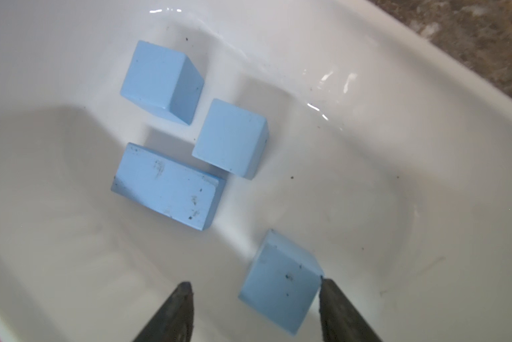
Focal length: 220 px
If the blue block near (178, 190) and the small matte sky-blue cube near (282, 284) got mixed up and traded places, where would the blue block near (178, 190) sit relative to the small matte sky-blue cube near (282, 284) afterward, right or left? Format: JSON
Answer: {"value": "right"}
After turning this image 90 degrees to the right, is the blue block near (178, 190) in the top or bottom half? Format: JSON
Answer: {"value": "top"}
To get the white plastic tub near (62, 264) out of the picture by the shortest sideways route, do I slide it right or left? Format: JSON
Answer: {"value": "left"}
After spinning the image half a turn, is the white plastic tub near (62, 264) on the right-hand side? Format: JSON
Answer: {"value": "yes"}
A scan reads the image's pixels row by row starting from the bottom. Which does it reach first, the small matte sky-blue cube near (282, 284) or the blue block near (178, 190)? Format: JSON
Answer: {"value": "the small matte sky-blue cube"}
